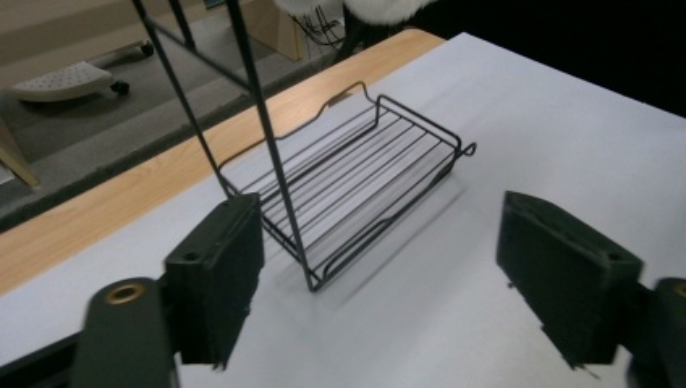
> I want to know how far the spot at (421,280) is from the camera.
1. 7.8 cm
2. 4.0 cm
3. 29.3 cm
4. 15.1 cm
3
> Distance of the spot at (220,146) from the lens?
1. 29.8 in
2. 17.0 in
2
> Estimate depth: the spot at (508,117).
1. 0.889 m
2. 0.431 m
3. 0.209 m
2
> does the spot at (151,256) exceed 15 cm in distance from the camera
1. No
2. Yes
2
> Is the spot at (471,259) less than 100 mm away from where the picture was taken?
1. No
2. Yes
1
